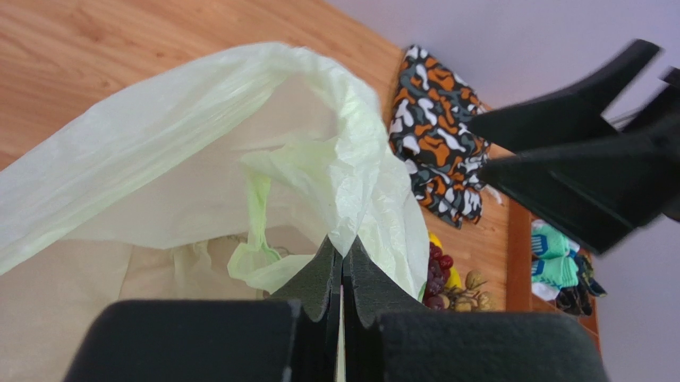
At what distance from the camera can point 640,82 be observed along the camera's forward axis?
2.461ft

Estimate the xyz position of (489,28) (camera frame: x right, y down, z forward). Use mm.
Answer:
(280, -322, 662)

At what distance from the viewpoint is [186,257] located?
1.186 ft

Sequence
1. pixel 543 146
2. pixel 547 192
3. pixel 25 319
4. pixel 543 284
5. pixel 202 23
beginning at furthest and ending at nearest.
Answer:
pixel 543 284 → pixel 202 23 → pixel 25 319 → pixel 543 146 → pixel 547 192

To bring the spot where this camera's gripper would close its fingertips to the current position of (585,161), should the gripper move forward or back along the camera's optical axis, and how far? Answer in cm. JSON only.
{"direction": "forward", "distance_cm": 2.9}

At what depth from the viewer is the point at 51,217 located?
0.532 ft

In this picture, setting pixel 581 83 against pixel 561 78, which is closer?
pixel 581 83

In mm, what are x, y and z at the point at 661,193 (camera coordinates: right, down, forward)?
(156, -1, 169)

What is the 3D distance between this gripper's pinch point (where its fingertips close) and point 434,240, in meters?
0.367

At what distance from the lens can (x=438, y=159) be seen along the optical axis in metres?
0.595

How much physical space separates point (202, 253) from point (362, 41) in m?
0.497

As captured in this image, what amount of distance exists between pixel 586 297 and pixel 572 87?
640 millimetres

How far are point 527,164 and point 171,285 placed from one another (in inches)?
13.68

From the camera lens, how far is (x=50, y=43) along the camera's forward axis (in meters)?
0.366

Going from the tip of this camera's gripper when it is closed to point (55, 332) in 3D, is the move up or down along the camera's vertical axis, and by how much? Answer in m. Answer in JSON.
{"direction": "down", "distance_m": 0.103}

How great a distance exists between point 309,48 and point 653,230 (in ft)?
2.744

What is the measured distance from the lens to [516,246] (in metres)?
0.712

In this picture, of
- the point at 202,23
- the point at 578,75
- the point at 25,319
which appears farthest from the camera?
the point at 578,75

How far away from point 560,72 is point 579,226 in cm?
71.1

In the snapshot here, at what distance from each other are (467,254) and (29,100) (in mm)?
660

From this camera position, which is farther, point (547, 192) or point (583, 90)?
point (583, 90)

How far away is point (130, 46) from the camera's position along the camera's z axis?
41.2cm

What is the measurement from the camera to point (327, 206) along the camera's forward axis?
0.436 feet

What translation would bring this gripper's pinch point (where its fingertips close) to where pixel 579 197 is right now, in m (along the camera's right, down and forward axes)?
(0.130, -0.017, 0.038)

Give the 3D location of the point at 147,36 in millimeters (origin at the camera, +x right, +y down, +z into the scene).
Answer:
(-247, -198, 428)

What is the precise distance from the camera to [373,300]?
0.252ft
